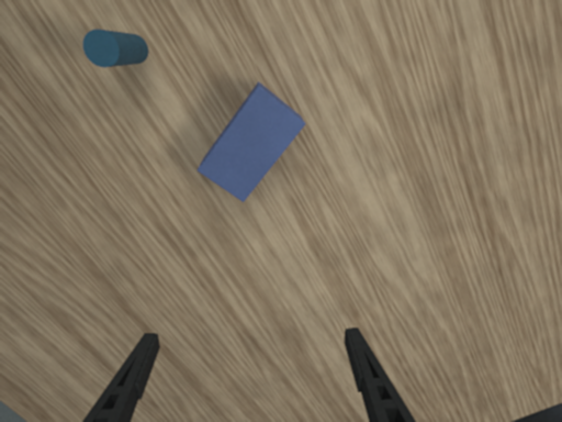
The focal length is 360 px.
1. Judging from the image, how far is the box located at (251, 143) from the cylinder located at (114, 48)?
139 millimetres
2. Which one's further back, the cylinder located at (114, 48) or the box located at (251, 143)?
the box
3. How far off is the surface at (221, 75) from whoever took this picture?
376 millimetres
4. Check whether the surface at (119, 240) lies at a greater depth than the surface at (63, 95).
yes
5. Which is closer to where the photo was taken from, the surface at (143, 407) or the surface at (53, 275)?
the surface at (53, 275)
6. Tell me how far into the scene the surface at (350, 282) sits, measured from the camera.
492 millimetres
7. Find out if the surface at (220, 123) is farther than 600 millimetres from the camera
no
